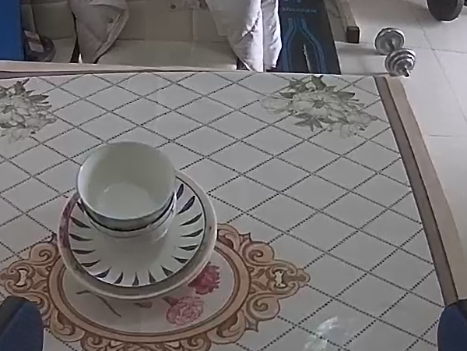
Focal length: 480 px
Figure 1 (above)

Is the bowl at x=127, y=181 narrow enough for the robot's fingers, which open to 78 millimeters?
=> no
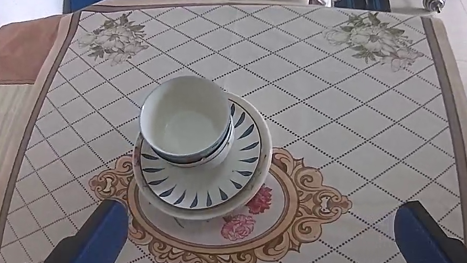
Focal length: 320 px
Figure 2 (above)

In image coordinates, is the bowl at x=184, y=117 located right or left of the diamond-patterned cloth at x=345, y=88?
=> left
